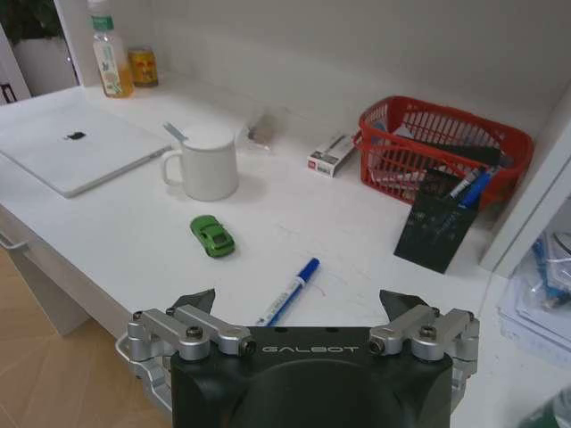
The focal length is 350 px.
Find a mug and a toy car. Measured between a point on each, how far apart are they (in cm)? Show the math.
Mug: pixel (210, 165), depth ≈ 52.0 cm
Toy car: pixel (213, 234), depth ≈ 46.8 cm
Offset in the image plane ≈ 10.2 cm
Depth offset = 52.0 − 46.8 = 5.2 cm
Total distance = √(offset in the image plane² + depth offset²) = √(10.2² + 5.2²) = 11.4 cm
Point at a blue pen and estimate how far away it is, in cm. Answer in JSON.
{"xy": [287, 289], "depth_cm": 42.8}
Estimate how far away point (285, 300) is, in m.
0.411
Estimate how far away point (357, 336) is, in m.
0.137
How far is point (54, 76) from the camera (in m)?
2.249
